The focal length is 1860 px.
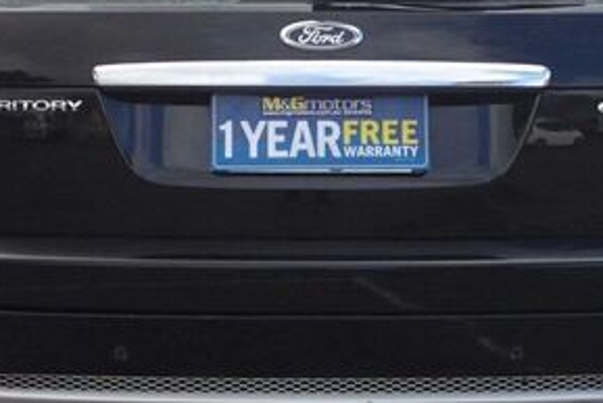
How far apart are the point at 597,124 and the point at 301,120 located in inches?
22.4

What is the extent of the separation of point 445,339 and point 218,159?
55 centimetres

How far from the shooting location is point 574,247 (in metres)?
3.57

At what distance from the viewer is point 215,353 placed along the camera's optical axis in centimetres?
354

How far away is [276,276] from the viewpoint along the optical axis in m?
3.53

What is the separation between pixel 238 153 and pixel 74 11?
0.43 meters

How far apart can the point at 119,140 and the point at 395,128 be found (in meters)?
0.53

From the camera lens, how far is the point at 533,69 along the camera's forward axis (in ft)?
11.7

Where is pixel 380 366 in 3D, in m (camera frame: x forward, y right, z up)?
(3.55, 0.15, -0.31)

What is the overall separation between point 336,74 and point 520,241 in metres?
0.47

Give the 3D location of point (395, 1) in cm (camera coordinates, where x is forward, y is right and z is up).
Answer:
(362, 18, 39)

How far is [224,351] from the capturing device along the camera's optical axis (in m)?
3.54

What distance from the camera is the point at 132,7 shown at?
361 cm

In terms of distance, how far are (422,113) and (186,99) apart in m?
0.45

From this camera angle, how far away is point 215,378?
11.7ft

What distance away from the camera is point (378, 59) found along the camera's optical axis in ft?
11.6

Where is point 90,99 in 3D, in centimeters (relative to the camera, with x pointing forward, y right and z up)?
(355, -40, 19)

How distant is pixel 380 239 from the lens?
3.54 metres
